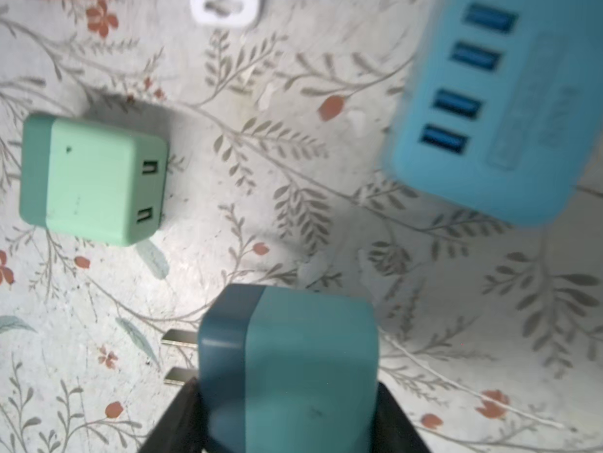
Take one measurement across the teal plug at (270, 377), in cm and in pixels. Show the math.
Actual size ≈ 4.5 cm
Opposite edges: (199, 368), (377, 391)
Size in pixels = √((377 − 199)² + (391 − 368)²) = 179 px
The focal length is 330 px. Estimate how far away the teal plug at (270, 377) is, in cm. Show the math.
Depth = focal length × actual size ÷ size in pixels = 330 × 4.5 ÷ 179 = 8.3 cm
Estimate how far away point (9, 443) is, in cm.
17.8
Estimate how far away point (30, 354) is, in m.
0.167
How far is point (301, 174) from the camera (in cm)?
13.2
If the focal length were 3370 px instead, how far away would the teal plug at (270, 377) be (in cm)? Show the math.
Depth = focal length × actual size ÷ size in pixels = 3370 × 4.5 ÷ 179 = 84.7 cm
